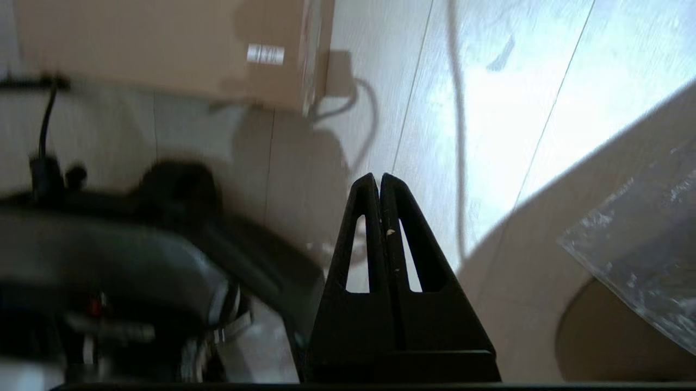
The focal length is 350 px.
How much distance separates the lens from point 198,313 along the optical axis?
1.313 feet

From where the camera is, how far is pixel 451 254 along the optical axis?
0.60m

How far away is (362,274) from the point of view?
634 millimetres

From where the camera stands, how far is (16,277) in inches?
16.03

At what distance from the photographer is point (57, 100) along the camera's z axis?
0.58m

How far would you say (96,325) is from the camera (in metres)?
0.43

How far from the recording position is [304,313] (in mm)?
429

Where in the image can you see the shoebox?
(163, 43)
